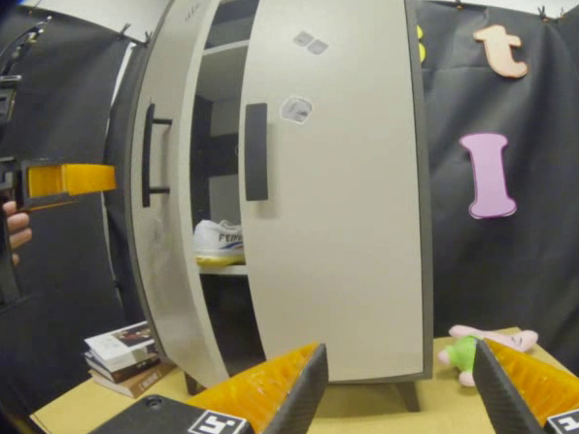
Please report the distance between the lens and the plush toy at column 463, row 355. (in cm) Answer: Roughly 47.2 cm.
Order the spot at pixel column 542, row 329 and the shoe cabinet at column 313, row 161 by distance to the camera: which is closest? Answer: The shoe cabinet at column 313, row 161.
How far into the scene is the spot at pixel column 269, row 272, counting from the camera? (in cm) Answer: Roughly 45.3 cm.
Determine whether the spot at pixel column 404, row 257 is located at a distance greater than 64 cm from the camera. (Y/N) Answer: N.
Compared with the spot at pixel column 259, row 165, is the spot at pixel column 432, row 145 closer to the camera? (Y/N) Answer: N.
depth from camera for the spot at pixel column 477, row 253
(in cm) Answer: Roughly 83.5 cm.
